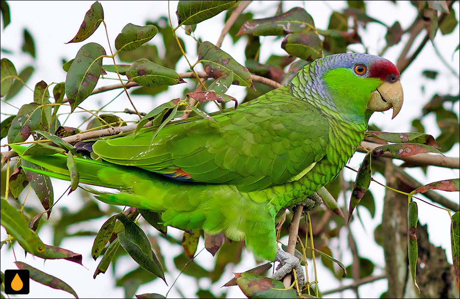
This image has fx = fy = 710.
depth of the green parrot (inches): 24
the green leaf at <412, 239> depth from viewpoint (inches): 22
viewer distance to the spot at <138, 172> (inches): 24
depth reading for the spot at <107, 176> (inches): 23
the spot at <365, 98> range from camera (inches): 26
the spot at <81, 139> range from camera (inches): 23
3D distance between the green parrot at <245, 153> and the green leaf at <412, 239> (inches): 6
